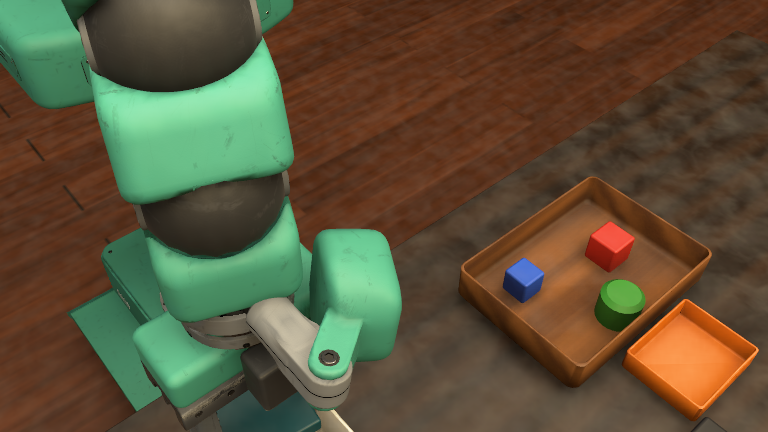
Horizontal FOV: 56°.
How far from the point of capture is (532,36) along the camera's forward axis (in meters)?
2.54

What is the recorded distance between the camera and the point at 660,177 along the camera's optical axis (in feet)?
2.95

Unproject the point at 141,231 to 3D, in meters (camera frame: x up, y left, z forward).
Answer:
(-0.033, 0.516, 1.544)

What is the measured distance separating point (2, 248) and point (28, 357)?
368mm

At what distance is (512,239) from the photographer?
2.577ft

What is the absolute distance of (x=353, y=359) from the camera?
35.2 cm

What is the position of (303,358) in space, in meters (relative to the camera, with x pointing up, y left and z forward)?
(-0.066, 0.037, 0.337)

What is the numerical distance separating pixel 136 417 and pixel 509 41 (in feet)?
6.95

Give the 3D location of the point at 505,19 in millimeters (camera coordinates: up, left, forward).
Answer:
(709, -439, 2617)

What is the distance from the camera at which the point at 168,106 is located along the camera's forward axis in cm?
29.1

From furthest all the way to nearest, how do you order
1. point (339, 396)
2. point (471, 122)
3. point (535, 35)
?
point (535, 35) > point (471, 122) > point (339, 396)

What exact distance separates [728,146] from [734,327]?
0.30 m

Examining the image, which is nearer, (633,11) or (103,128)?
(103,128)

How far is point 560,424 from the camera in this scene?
26.07 inches

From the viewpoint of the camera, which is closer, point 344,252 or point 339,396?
point 339,396

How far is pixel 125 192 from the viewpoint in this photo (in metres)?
0.30

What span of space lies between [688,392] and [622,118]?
1.387ft

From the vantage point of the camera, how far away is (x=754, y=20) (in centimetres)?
262.1

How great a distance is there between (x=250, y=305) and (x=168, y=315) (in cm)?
6.8

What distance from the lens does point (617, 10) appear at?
2666mm

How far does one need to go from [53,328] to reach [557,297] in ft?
4.29

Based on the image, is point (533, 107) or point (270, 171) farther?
point (533, 107)

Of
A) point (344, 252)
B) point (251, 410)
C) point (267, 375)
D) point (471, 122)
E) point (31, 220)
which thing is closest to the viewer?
point (344, 252)
